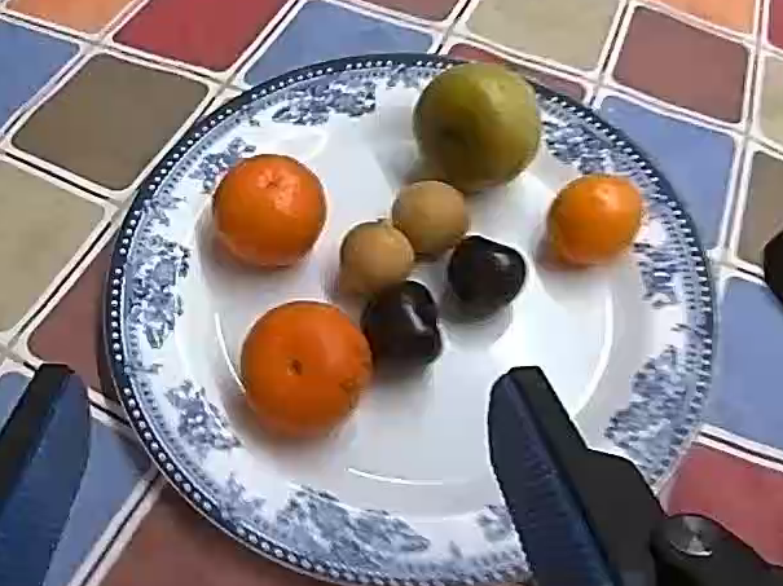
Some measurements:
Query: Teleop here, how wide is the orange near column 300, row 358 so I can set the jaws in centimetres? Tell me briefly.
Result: Close to 3.9 cm.
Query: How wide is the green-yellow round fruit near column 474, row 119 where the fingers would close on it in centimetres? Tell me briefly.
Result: Somewhere near 4.7 cm.
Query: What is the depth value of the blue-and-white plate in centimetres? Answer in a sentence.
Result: It's about 22.9 cm away.
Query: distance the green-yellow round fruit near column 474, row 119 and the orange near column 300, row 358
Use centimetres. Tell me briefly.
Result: Roughly 11.0 cm in a straight line.
